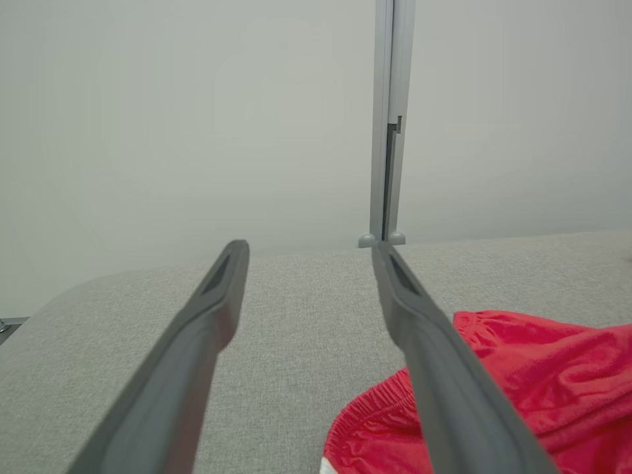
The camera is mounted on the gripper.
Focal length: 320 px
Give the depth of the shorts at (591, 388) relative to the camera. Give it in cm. I'd say 17.2cm.
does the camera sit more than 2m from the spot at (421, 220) No.
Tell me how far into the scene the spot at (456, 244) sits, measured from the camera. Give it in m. Roughly 0.465m from the viewpoint.
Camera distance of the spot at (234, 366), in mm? It's about 283mm away.
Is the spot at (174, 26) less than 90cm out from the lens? Yes.
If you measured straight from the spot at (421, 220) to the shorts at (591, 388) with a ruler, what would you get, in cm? I'd say 61.2cm.
